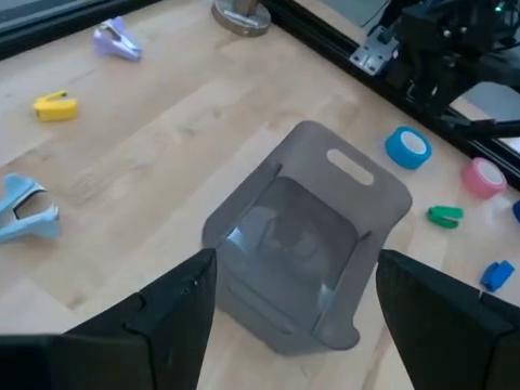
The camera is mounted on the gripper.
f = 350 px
In a re-render with exponential distance fog, which would show weaker contrast, the blue tape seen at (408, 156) or the stapler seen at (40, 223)?
Answer:
the blue tape
If the photo were rotated 180 degrees, which side would the blue tape end up on, left or right?
Answer:
left
A sideways reach starts at the stapler and ends at the blue tape. Which image direction is that, left or right?
Answer:
right
Which way should the stapler slide to reach the farther side edge of the photo, right or left?
Answer:
right
For a loop over y counting down from height-1 in top-left-origin pixel coordinates, which is reached first, the blue tape or the stapler?
Answer:
the stapler
